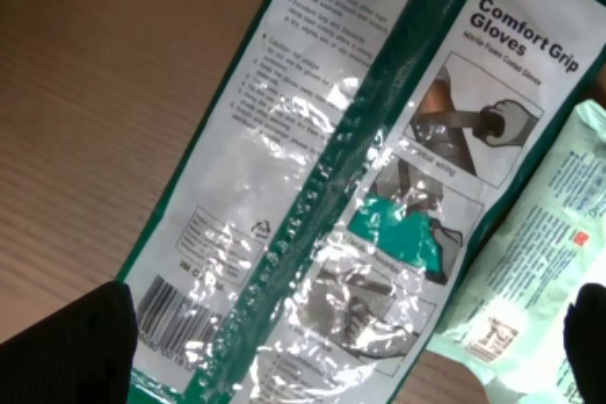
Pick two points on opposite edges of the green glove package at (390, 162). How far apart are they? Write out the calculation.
True size ≈ 12.9 cm
Opposite edges: (231, 65), (492, 224)
Size in pixels = sqrt((492 - 231)^2 + (224 - 65)^2) = 306 px
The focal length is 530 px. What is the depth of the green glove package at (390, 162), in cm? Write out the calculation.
Depth = focal length * true size / size in pixels = 530 * 12.9 / 306 = 22.3 cm
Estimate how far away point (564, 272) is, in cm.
21.6
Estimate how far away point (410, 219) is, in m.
0.22
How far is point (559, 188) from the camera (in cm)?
21.5
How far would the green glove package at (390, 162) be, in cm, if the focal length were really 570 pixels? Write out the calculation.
Depth = focal length * true size / size in pixels = 570 * 12.9 / 306 = 24.0 cm
